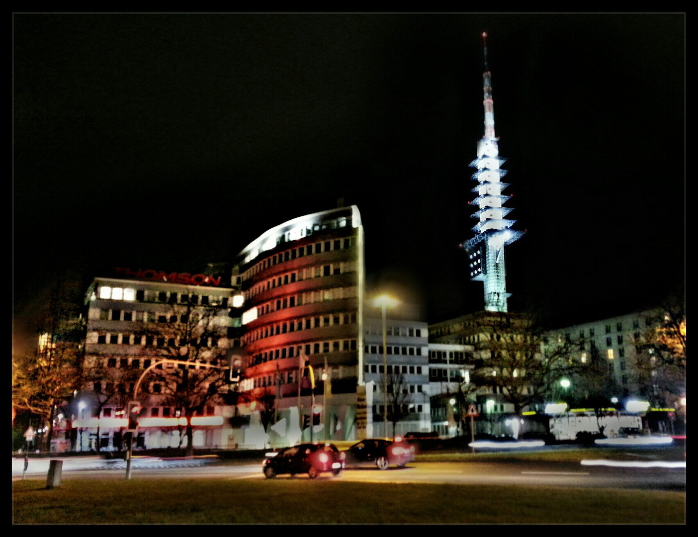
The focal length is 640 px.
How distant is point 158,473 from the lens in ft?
103

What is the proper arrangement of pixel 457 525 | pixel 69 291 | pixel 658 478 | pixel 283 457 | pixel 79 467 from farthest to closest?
1. pixel 69 291
2. pixel 79 467
3. pixel 283 457
4. pixel 658 478
5. pixel 457 525

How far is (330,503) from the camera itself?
17.3 m

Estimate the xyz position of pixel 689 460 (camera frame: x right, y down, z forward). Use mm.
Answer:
(8169, 4594, 15422)

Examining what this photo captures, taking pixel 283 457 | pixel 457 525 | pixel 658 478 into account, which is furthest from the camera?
pixel 283 457

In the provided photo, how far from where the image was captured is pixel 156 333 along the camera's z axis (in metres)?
62.5

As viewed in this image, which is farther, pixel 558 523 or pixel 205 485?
pixel 205 485

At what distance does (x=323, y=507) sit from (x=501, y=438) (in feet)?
149

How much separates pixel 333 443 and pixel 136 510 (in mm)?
36167

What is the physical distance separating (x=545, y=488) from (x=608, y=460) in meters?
13.3

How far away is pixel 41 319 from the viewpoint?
6400 centimetres

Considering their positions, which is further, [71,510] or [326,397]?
[326,397]

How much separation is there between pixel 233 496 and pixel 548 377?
45611 mm

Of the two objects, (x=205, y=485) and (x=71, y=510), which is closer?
(x=71, y=510)

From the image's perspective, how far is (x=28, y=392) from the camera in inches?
2160

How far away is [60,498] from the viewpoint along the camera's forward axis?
806 inches

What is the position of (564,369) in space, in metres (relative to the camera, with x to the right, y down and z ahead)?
(18.81, 8.85, 56.28)

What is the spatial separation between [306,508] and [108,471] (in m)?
19.9

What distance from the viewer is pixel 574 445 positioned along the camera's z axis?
47250 millimetres

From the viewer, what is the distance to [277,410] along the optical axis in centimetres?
7719

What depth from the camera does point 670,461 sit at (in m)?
29.6

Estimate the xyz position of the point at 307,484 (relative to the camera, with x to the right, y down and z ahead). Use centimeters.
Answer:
(-145, 751, 2242)

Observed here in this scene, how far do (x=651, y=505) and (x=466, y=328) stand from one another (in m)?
61.7
